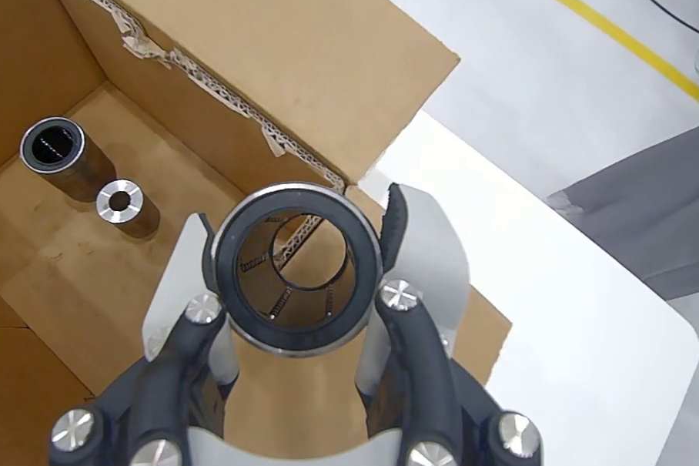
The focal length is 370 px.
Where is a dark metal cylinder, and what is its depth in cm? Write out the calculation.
Location: (68, 170)
Edge pixels: (46, 179), (88, 136)
Span in pixels = sqrt((88 - 46)^2 + (179 - 136)^2) = 60 px
True span: about 4.7 cm
Distance from the camera = focal length * true span / span in pixels = 370 * 4.7 / 60 = 29.0 cm
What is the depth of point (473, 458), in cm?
6.7
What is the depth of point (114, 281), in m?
0.330
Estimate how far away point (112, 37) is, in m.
0.281
